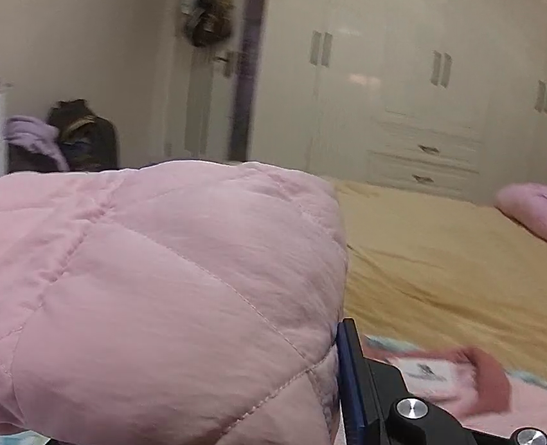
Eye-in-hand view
> Tell me the distance from the viewpoint to the point at (312, 284).
roughly 0.09 m
> At what distance from the camera does the point at (110, 252) appear?
roughly 0.08 m
> In this picture, how far from the camera is the point at (169, 66)?
roughly 3.13 m
> I want to know how far the point at (68, 17) is from the point at (110, 252).
roughly 2.45 m
> Say which is nearer to the lens: the point at (61, 142) or the point at (449, 41).
the point at (61, 142)
> Camera distance of the point at (68, 17)?
roughly 1.87 m
> What depth does the camera see the point at (99, 13) at?
roughly 2.14 m
